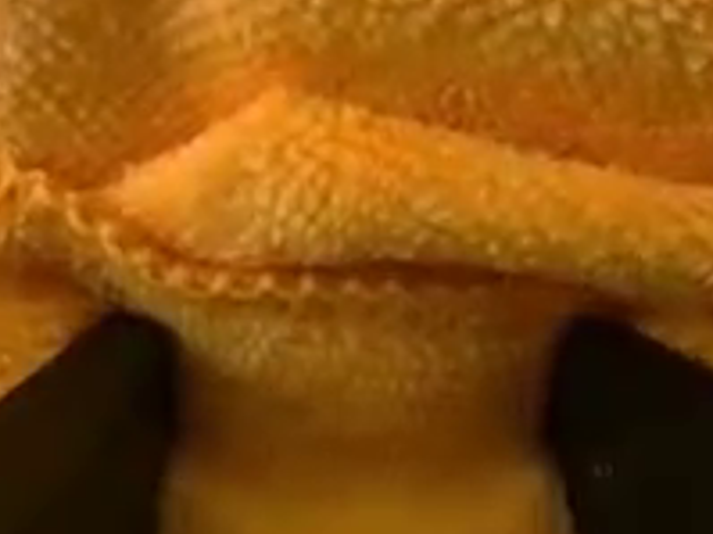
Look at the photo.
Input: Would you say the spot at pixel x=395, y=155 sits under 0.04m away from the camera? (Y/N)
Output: N.
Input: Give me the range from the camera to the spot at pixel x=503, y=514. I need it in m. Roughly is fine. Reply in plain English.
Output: The estimated depth of the spot at pixel x=503, y=514 from the camera is 0.10m.
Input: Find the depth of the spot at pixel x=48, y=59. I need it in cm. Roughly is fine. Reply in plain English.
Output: Measured from the camera, the spot at pixel x=48, y=59 is 8cm away.
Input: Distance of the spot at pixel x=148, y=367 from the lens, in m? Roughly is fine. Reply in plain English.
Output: In camera coordinates, the spot at pixel x=148, y=367 has a depth of 0.09m.
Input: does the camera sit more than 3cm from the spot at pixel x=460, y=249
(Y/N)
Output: Y.
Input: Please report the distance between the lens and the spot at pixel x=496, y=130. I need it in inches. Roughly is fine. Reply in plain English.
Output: In this image, the depth of the spot at pixel x=496, y=130 is roughly 4in.
